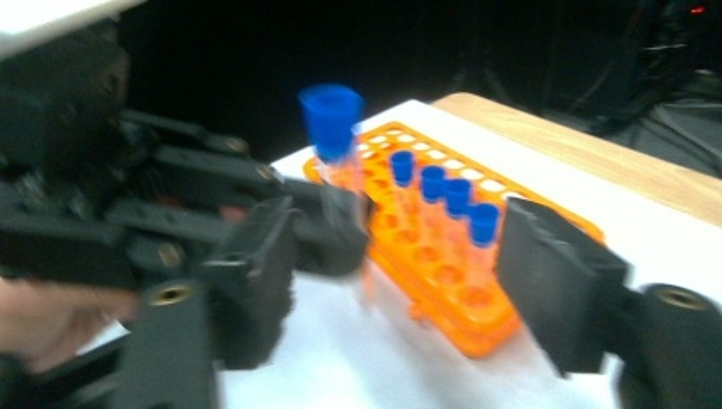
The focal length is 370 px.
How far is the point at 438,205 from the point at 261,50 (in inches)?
40.33

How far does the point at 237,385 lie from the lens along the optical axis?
25.4 centimetres

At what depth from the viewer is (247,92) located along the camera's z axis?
1.11m

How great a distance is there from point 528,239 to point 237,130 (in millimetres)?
1153

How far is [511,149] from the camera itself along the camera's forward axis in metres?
0.42

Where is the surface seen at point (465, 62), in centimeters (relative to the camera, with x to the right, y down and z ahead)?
(41.7, -55.9, 145.9)

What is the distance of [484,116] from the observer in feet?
1.71

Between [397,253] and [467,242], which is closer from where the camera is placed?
[467,242]

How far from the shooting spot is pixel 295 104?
3.987 feet

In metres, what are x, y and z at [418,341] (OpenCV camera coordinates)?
(0.041, 0.097, 0.259)

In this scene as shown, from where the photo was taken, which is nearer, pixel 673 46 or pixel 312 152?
pixel 312 152

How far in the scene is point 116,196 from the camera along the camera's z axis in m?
0.13

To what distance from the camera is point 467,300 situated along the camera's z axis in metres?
0.22

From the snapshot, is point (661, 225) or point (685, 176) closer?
point (661, 225)

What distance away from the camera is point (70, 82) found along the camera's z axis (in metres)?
0.12

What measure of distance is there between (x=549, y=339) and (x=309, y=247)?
8.1 cm

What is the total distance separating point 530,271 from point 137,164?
0.14 m
